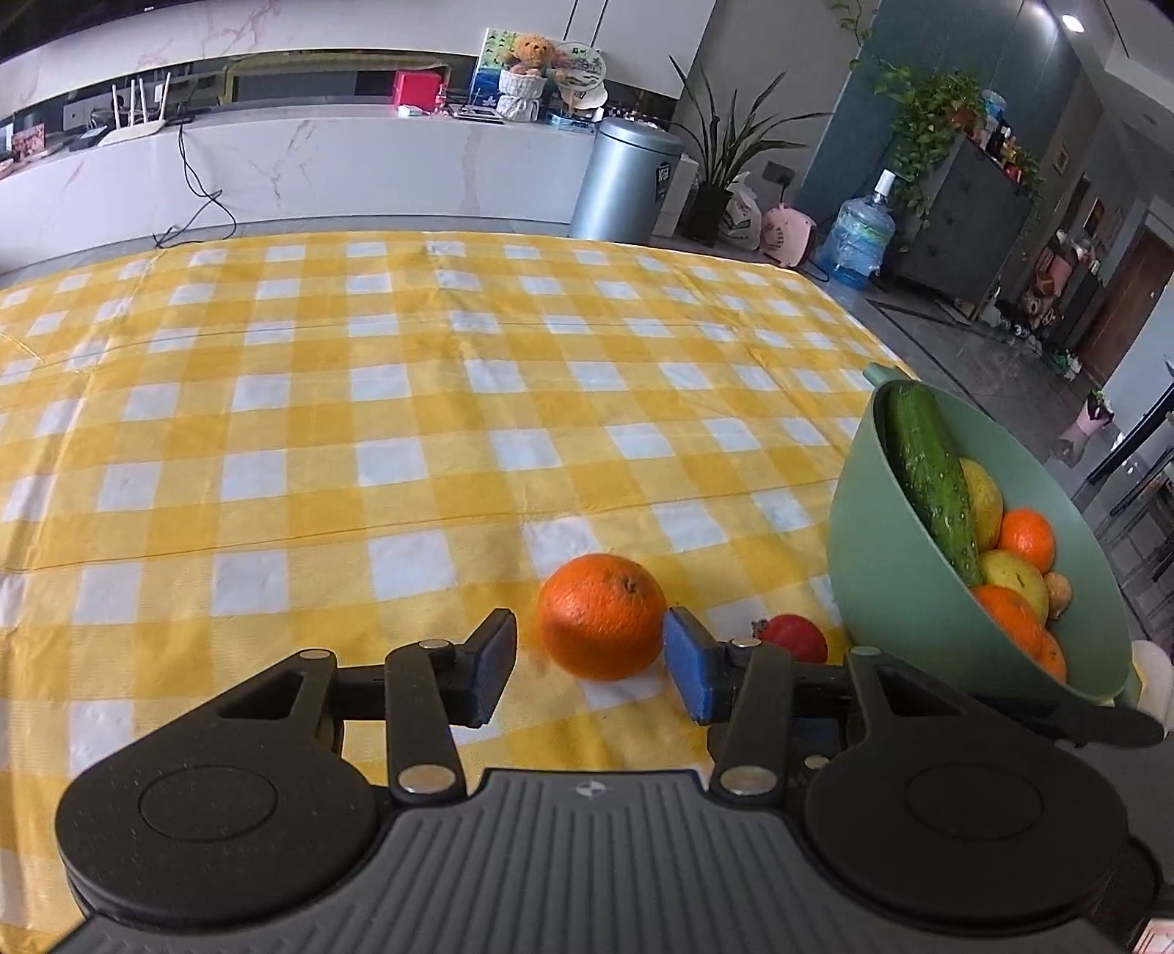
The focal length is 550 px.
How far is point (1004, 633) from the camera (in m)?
0.139
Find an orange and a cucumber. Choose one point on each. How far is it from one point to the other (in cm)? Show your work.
Orange: pixel (601, 607), depth ~ 17.1 cm
Cucumber: pixel (927, 468), depth ~ 21.9 cm
Difference across the image ~ 16.0 cm
Depth difference = 21.9 - 17.1 = 4.8 cm
Total distance = sqrt(difference across the image**2 + depth difference**2) = sqrt(16.0**2 + 4.8**2) = 16.7 cm
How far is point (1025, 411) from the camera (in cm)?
201.0
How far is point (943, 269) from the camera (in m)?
2.413
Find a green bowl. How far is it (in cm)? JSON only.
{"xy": [902, 601], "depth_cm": 17.8}
